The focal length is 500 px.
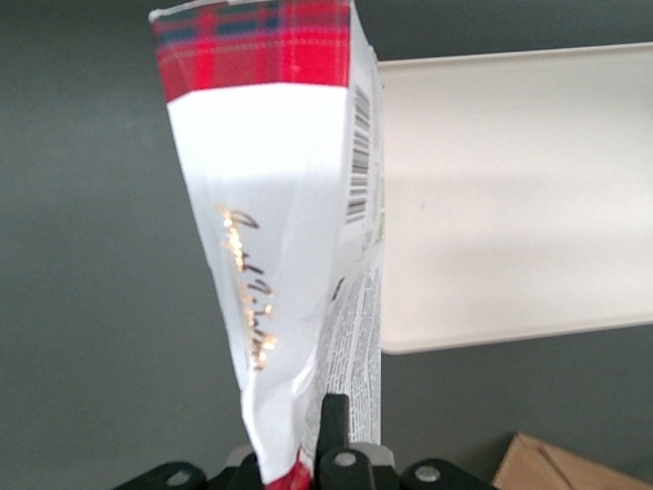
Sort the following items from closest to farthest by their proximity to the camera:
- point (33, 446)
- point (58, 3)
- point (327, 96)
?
point (327, 96) → point (58, 3) → point (33, 446)

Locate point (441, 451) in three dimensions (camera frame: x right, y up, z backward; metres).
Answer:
(0.118, -0.213, -0.506)

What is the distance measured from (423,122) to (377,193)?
1.025 ft

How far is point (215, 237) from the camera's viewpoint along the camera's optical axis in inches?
4.05

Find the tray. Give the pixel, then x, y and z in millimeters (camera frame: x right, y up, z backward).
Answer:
[555,191], at (219, 51, -470)

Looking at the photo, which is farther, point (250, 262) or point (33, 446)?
point (33, 446)

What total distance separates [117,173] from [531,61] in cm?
38.8

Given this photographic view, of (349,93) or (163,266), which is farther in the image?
(163,266)

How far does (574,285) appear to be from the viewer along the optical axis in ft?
1.58

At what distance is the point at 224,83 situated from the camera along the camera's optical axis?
10.1 centimetres

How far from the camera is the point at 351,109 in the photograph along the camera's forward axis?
4.04 inches

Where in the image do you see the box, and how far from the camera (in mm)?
(283,223), 102 mm

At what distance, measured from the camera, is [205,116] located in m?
0.10

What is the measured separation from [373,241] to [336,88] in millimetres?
83

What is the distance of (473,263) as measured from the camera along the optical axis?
0.48 metres

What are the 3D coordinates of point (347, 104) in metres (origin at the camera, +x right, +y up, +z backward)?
(0.004, 0.028, -0.101)

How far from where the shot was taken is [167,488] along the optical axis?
0.10m

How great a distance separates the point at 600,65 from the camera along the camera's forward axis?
0.45 meters

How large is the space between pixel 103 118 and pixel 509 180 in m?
0.37
